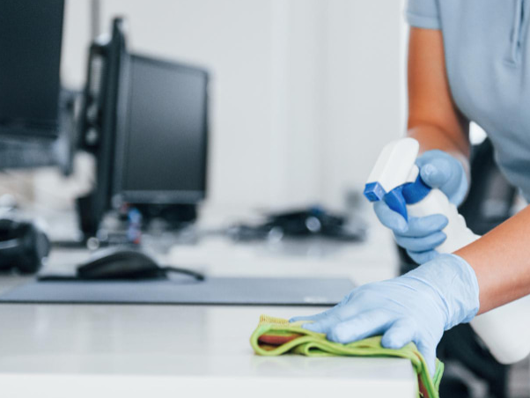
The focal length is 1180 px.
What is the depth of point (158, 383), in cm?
100.1
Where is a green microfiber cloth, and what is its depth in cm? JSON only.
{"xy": [323, 347], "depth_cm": 106.0}
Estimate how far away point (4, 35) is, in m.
1.60
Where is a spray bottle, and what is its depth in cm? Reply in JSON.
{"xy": [429, 201], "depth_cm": 134.7}
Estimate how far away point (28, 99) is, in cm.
170.8
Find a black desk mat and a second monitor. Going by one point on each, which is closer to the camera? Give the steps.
Black desk mat: at (186, 291), depth ≈ 143.2 cm
Second monitor: at (160, 133), depth ≈ 268.9 cm
Compare the depths: 143.2 < 268.9
Answer: black desk mat
